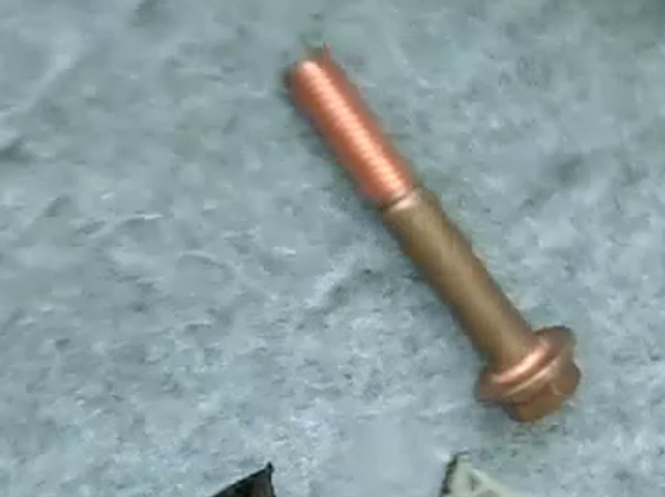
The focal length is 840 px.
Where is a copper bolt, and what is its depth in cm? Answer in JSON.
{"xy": [532, 373], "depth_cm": 15.1}
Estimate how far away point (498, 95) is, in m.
0.141
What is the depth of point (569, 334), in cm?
15.5
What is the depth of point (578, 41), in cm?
13.7
